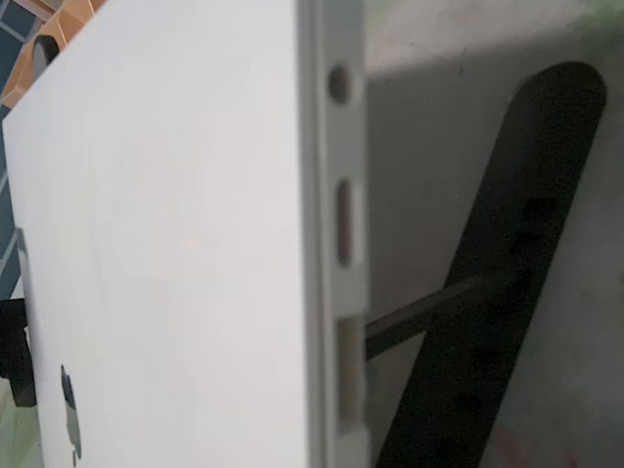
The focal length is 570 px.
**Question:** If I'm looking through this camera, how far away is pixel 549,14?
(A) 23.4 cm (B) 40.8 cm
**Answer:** (A) 23.4 cm

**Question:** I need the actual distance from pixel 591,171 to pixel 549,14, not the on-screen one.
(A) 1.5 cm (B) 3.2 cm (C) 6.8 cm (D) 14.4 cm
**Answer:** (C) 6.8 cm

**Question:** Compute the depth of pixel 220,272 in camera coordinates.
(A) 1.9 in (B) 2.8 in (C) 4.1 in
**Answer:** (B) 2.8 in

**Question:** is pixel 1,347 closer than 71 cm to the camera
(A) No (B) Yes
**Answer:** (B) Yes

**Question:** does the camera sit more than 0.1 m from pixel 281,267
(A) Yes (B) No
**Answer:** (B) No

